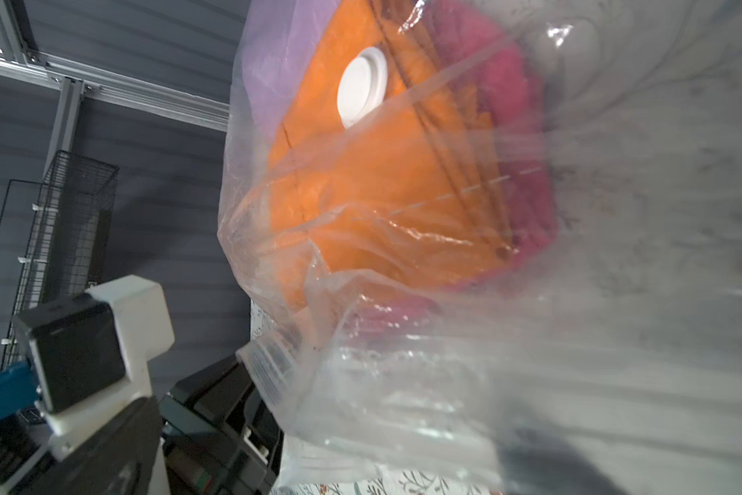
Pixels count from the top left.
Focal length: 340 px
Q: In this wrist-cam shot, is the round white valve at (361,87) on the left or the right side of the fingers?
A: Right.
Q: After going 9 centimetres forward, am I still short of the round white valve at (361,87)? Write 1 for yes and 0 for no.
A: 1
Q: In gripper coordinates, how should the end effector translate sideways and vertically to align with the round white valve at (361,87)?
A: Right 1.9 centimetres and up 6.4 centimetres.
